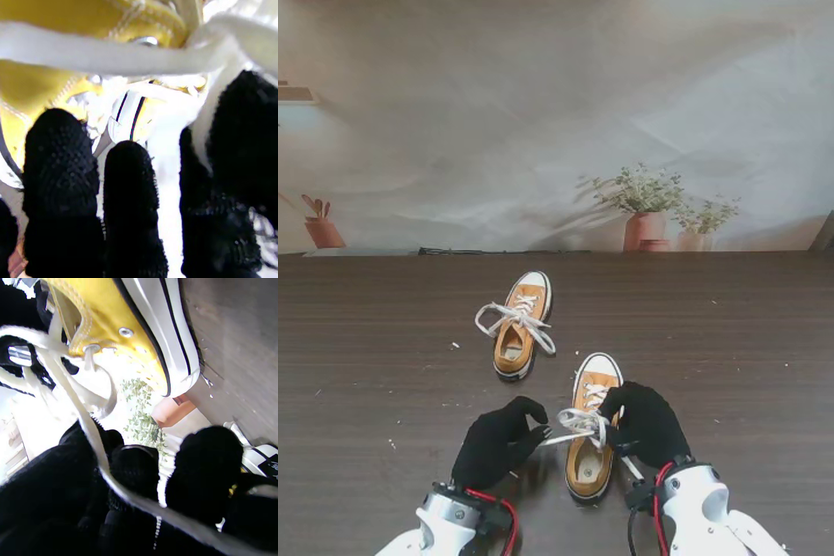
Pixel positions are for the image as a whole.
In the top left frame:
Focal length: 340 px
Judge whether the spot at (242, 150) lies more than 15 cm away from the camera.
no
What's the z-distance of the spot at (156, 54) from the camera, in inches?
It's about 4 in away.
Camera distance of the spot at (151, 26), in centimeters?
Close to 9 cm.
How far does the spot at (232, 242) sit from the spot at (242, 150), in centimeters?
Somewhere around 4 cm.
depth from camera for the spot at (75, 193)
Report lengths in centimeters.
Roughly 9 cm from the viewpoint.
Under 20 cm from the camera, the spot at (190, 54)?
yes
